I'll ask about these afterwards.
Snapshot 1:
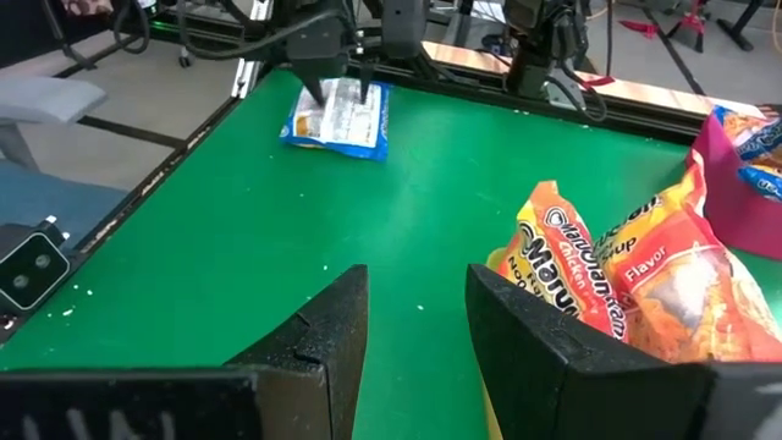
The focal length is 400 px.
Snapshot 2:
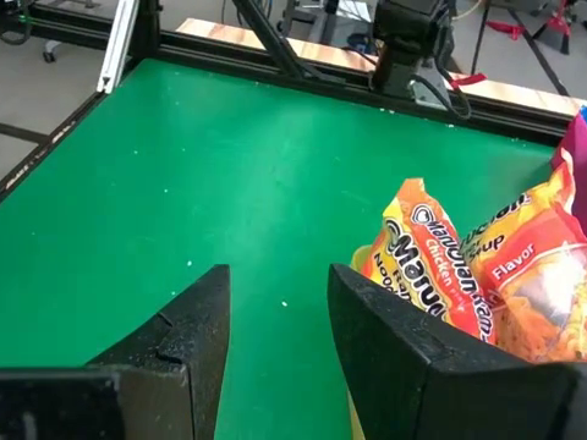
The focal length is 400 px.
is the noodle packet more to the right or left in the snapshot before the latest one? right
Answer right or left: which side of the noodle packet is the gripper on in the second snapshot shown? left
